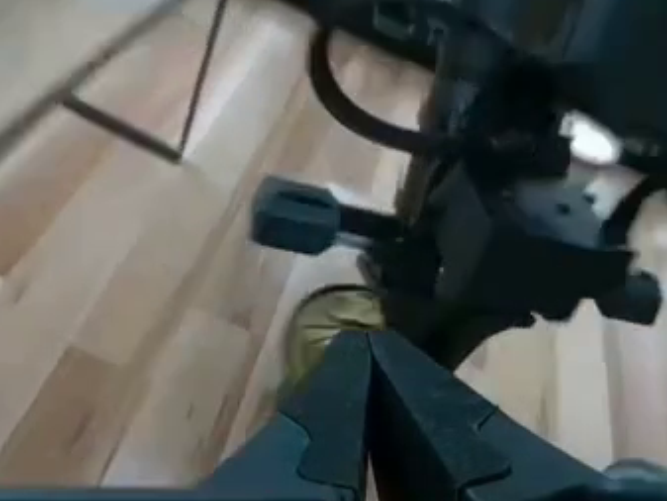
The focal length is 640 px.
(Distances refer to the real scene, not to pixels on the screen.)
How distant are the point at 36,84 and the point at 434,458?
0.188 metres

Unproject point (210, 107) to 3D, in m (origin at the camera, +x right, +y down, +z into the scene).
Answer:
(-0.088, -0.102, 0.457)

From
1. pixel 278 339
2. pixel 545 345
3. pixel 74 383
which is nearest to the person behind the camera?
pixel 74 383

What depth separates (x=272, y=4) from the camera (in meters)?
0.578

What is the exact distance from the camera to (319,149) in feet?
1.553

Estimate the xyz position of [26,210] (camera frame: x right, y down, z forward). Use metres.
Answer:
(-0.168, -0.022, 0.344)

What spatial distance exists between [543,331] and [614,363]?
0.056 meters

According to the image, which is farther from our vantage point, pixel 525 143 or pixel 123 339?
pixel 123 339

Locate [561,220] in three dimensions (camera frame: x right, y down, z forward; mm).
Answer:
(77, -10, 221)

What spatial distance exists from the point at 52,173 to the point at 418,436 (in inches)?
13.78

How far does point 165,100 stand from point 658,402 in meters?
0.395

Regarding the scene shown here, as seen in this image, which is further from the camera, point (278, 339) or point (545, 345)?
point (545, 345)

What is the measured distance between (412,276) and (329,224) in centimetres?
4.1

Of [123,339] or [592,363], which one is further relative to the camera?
[592,363]

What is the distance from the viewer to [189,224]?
38.2 cm

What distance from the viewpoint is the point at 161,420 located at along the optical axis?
0.301 meters

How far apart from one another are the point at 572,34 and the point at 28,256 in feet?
0.908

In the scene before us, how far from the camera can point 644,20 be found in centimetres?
17.5

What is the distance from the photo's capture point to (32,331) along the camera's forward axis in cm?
30.4

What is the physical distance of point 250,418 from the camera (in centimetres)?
31.9

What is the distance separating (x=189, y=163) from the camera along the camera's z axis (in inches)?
16.31

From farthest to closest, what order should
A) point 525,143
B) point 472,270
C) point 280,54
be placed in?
1. point 280,54
2. point 525,143
3. point 472,270

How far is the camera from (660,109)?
18.6 cm
